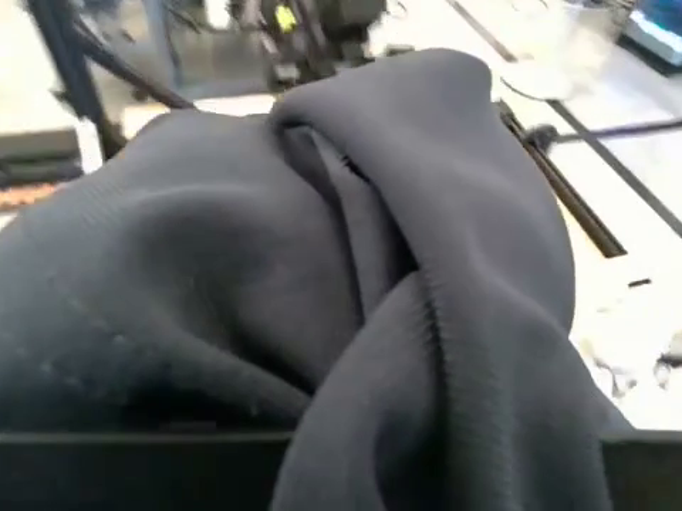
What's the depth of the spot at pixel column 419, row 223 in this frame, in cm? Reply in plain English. The camera sees the spot at pixel column 419, row 223 at a depth of 7.4 cm.
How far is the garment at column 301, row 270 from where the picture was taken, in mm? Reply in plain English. The estimated depth of the garment at column 301, row 270 from the camera is 82 mm.
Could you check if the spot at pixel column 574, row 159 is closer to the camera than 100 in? yes
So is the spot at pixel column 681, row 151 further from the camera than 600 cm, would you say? no
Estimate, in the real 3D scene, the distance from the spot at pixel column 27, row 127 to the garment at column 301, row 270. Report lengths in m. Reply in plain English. Measured point to point, the spot at pixel column 27, row 127 and the garment at column 301, row 270 are 2.590 m apart.
